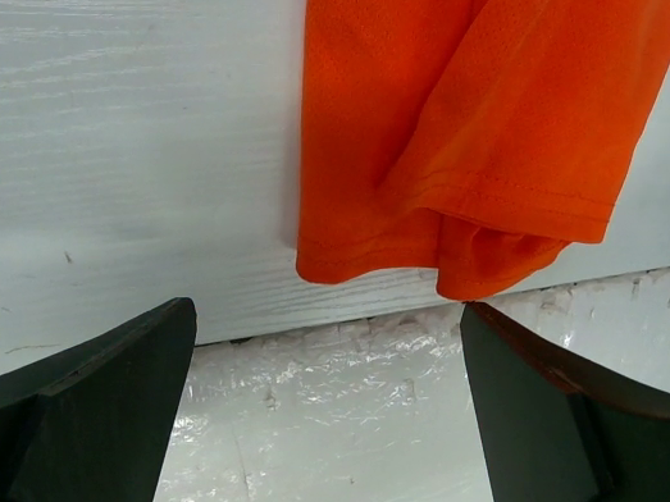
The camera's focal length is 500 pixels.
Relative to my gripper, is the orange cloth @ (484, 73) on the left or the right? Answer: right
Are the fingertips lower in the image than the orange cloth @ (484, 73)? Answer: yes
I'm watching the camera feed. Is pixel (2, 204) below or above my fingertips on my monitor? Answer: above
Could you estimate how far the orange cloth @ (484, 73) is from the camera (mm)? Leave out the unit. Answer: 135
